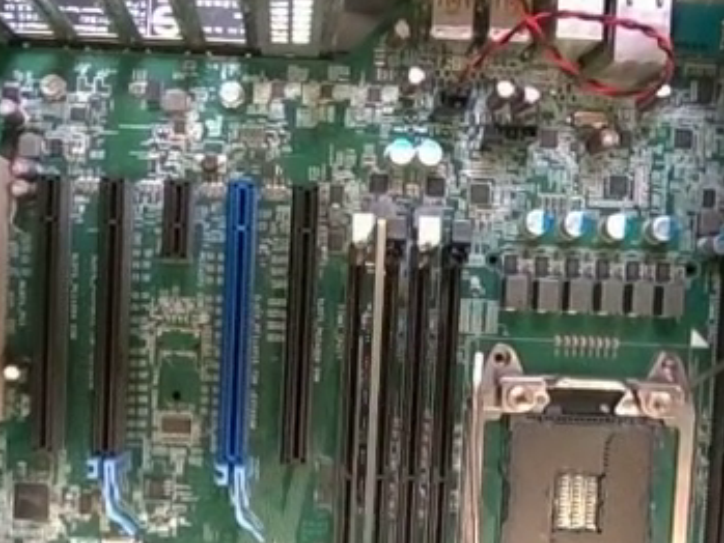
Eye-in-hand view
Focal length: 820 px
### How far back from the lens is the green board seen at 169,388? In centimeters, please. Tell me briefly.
26.1 cm, roughly.

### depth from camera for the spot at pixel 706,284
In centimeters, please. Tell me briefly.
I'd estimate 28.2 cm.

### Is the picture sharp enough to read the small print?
No, the image is soft and grainy, so the small print can't be read clearly.

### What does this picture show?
It shows a green computer motherboard from above, with expansion slots, memory slots, a metal-framed processor socket and a twisted red and black wire.

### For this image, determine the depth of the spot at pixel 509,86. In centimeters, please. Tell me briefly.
It's about 26.6 cm away.

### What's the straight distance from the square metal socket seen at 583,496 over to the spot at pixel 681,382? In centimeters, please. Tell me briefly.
approx 5.0 cm

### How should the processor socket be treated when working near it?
Avoid touching or pressing on the middle of the socket, and move only its metal frame or lever gently.

